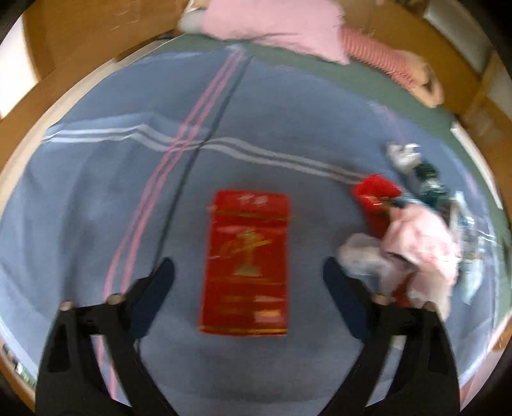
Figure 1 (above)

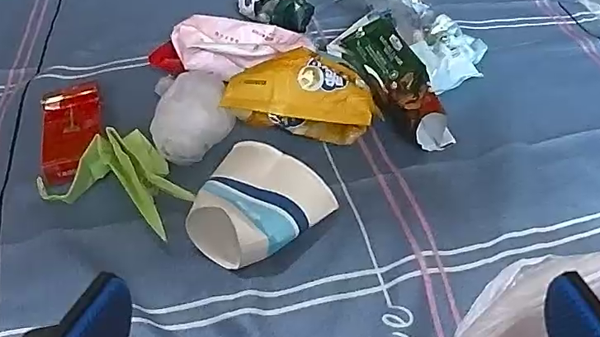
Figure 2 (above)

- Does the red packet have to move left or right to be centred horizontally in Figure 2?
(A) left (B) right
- B
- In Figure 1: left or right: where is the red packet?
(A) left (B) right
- B
